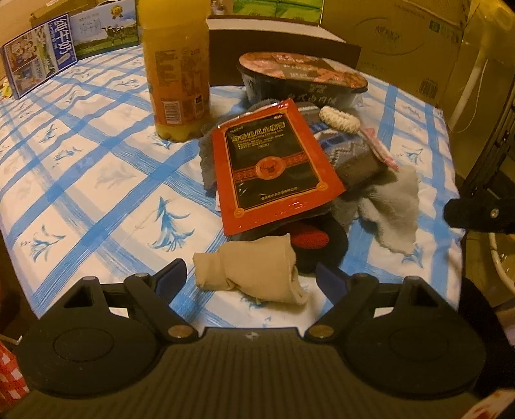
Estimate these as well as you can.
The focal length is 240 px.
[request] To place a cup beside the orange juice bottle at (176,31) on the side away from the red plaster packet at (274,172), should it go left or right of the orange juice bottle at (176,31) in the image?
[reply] left
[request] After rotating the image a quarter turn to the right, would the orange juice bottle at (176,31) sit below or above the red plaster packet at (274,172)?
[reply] above
